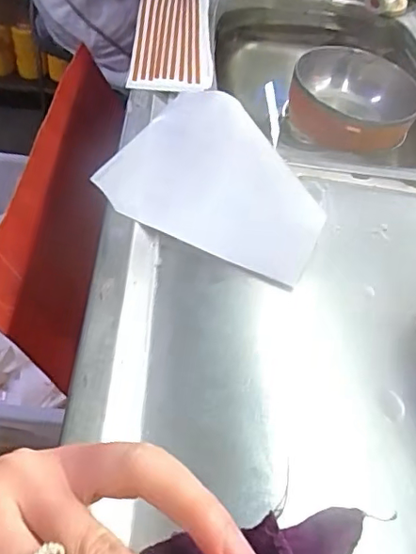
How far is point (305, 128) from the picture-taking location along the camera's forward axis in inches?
23.67

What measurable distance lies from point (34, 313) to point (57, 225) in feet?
0.431

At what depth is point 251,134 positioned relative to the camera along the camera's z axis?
0.512 metres

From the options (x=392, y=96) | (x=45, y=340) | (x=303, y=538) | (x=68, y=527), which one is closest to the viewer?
(x=68, y=527)

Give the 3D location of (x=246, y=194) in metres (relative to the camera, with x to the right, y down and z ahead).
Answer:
(0.032, -0.070, 0.463)

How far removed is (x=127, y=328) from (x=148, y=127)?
9.36 inches

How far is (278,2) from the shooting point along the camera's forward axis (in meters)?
0.835

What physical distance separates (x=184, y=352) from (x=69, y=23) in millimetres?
874

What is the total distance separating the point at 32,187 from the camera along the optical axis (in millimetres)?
690

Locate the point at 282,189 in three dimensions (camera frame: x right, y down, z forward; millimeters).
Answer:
(63, -74, 463)

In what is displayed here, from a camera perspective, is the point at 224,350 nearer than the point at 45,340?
Yes

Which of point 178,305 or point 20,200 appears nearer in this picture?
point 178,305

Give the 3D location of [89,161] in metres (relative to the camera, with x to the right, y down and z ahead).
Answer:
(-0.163, -0.160, 0.751)

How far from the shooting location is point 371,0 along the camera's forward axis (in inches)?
31.04

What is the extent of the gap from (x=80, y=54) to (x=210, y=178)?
1.844 ft

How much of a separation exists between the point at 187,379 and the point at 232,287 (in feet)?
0.290

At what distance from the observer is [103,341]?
35.6cm

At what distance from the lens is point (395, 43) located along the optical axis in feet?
2.769

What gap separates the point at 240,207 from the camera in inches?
17.84

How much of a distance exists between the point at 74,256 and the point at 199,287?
27.9 cm

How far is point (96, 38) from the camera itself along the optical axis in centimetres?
102.2

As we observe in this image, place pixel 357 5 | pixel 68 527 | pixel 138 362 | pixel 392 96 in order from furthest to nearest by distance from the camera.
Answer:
pixel 357 5, pixel 392 96, pixel 138 362, pixel 68 527

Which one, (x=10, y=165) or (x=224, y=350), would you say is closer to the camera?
(x=224, y=350)
